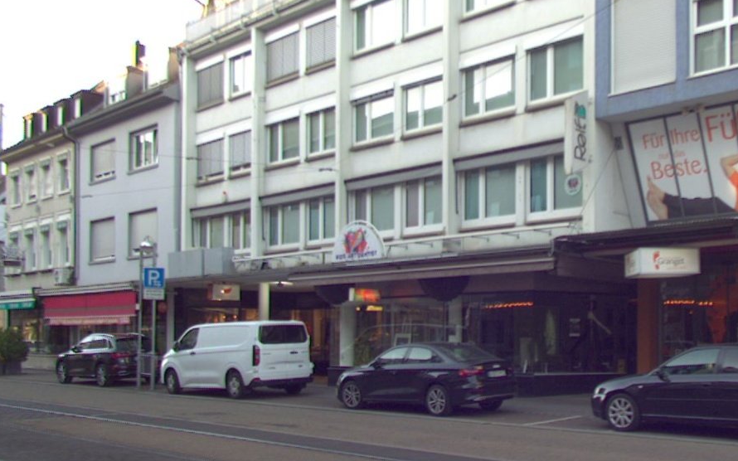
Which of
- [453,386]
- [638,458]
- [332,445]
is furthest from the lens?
[453,386]

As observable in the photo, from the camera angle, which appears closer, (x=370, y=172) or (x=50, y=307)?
(x=370, y=172)

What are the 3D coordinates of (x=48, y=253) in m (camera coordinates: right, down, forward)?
(-14.76, 1.17, 40.97)

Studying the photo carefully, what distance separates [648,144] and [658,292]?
3532mm

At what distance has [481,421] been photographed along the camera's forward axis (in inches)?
601

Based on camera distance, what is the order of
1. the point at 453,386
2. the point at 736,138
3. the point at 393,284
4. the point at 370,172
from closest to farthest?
1. the point at 453,386
2. the point at 736,138
3. the point at 393,284
4. the point at 370,172

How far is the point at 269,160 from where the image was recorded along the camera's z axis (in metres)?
29.4

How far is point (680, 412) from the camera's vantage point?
39.7 ft

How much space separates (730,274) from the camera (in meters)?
21.3

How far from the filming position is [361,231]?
893 inches

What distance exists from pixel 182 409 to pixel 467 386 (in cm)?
705

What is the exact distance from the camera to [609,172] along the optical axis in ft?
62.4

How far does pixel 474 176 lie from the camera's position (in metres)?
22.1

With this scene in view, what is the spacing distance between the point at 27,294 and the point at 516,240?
25819mm

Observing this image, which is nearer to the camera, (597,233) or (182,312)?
(597,233)

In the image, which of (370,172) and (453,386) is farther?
(370,172)

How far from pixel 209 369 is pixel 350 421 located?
7.47 metres

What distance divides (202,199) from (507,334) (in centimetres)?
1232

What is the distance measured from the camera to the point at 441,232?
22694 mm

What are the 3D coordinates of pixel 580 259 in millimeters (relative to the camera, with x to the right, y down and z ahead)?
(4784, 603, 18277)

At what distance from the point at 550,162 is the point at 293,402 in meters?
8.53

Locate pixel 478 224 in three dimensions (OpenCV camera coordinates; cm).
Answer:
(292, -17, 2172)

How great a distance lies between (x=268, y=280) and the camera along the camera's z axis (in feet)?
87.2
